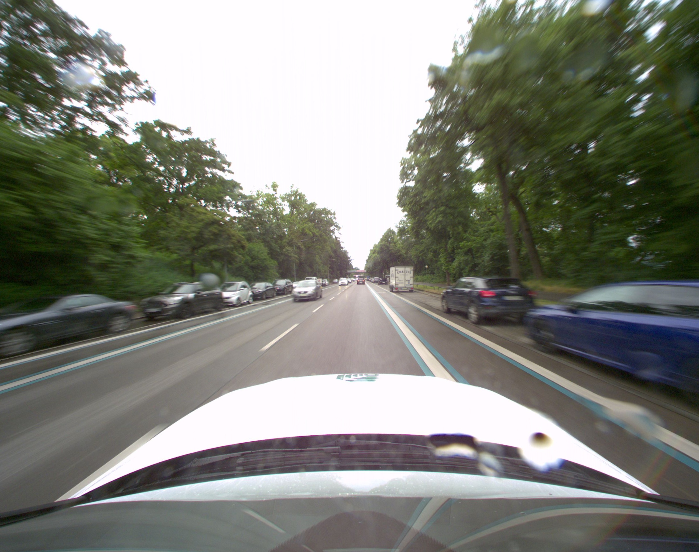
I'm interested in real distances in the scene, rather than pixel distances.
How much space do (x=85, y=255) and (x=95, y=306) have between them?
4.36m

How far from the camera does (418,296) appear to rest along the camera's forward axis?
2020 cm

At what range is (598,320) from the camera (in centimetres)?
397

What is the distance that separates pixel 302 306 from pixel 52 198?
1000 centimetres

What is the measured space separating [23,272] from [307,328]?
37.7 ft

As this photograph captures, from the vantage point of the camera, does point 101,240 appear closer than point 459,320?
No

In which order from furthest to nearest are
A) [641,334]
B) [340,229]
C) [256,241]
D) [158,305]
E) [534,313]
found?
1. [340,229]
2. [256,241]
3. [158,305]
4. [534,313]
5. [641,334]

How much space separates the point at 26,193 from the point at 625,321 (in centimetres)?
1549

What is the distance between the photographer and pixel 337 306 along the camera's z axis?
13523 mm

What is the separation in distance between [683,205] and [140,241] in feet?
85.5

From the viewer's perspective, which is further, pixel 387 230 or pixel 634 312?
pixel 387 230

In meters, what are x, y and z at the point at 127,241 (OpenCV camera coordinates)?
(-11.14, -1.58, 12.86)

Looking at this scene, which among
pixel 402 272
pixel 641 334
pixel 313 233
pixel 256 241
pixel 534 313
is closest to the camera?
pixel 641 334

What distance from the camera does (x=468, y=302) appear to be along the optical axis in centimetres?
873

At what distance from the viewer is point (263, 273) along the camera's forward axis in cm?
2864

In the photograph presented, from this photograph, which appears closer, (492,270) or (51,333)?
(51,333)

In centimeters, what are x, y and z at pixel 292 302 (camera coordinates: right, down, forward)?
(-402, 179, 1704)

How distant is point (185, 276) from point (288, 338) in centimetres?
1625

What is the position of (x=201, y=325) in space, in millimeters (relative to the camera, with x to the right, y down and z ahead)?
(-5248, 1739, 8968)

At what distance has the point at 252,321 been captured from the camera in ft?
30.8

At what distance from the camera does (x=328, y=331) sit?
7.15 metres

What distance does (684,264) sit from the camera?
978cm

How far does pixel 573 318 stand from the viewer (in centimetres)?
440
